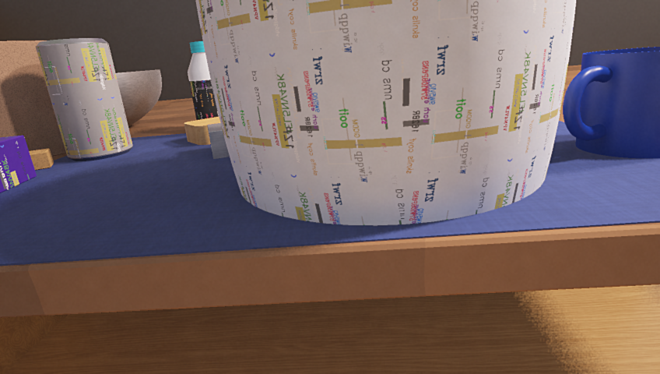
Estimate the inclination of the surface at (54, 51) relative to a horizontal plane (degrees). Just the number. 90
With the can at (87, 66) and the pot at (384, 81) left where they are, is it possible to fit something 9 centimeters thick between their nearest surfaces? Yep
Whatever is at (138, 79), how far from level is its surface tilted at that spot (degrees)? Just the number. 87
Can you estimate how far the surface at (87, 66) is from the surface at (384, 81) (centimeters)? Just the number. 36
